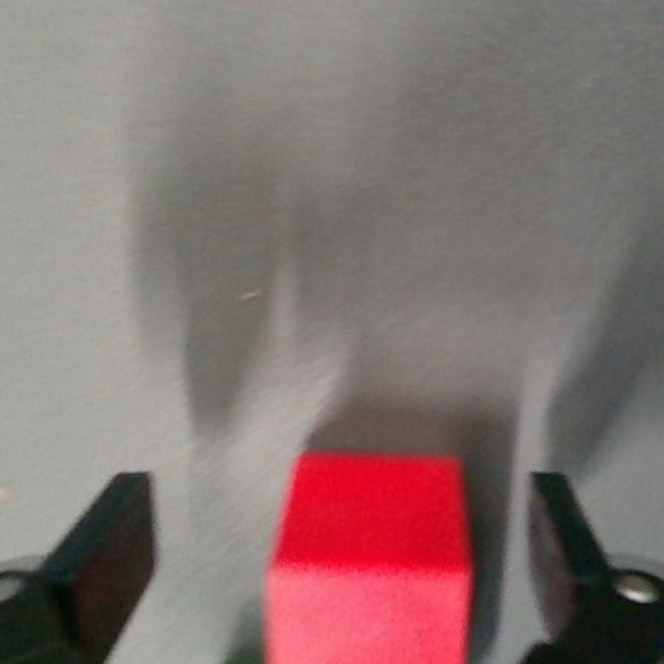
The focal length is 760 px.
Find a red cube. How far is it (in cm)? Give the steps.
Location: (372, 572)
Edges: (268, 582), (470, 582)
Apparent span = 470 - 268 = 202 px
Actual span ~ 3.5 cm
Distance = focal length * actual span / apparent span = 760 * 3.5 / 202 = 13.2 cm
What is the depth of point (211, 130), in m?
0.157
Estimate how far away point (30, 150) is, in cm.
16.5
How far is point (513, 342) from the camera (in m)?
0.167
